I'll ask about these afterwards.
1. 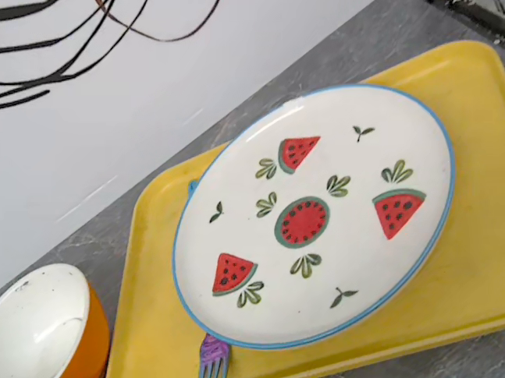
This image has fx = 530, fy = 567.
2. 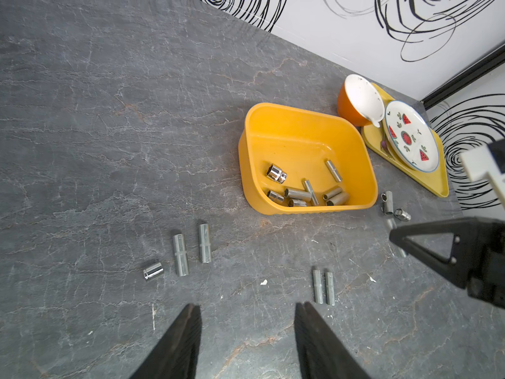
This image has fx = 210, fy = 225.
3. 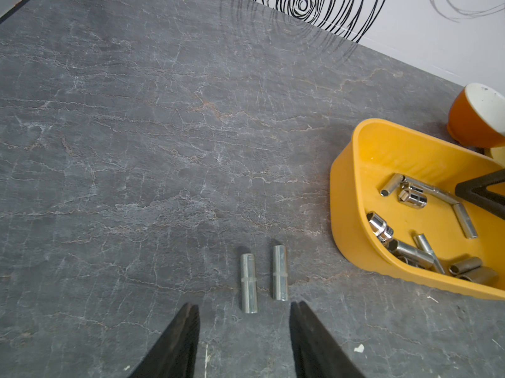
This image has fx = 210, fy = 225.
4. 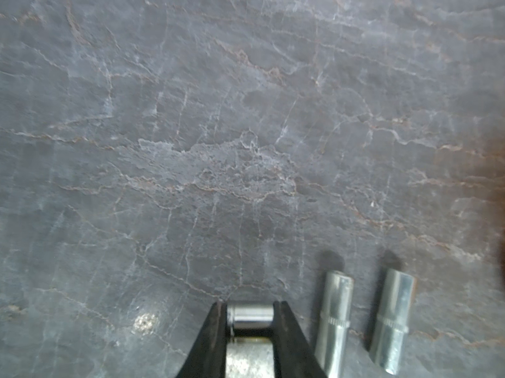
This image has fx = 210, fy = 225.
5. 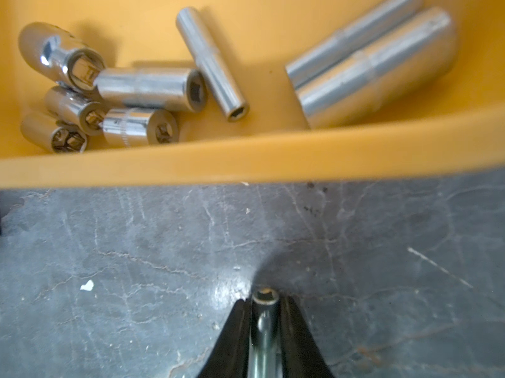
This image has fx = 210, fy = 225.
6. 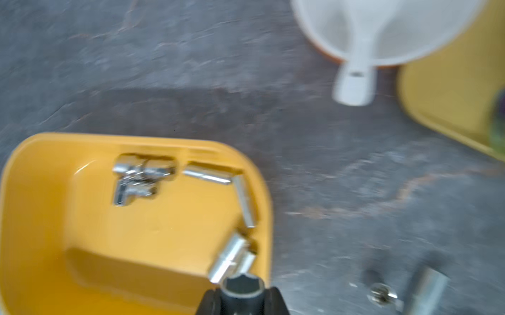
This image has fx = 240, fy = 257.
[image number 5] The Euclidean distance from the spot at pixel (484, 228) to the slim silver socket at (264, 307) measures 8.6 centimeters.
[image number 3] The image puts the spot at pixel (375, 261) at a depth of 20.0 centimeters.
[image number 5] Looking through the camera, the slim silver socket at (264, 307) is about 8.5 centimeters away.
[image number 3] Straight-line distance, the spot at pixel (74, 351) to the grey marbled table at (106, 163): 15.4 centimeters.
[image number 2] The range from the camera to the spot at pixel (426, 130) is 62.7 centimeters.
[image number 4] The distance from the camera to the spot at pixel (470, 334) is 12.7 centimeters.
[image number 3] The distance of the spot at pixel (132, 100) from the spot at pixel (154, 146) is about 6.8 centimeters.
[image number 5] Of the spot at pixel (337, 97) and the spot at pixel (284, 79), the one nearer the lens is the spot at pixel (337, 97).
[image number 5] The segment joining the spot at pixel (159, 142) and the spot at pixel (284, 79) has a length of 6.1 centimeters.
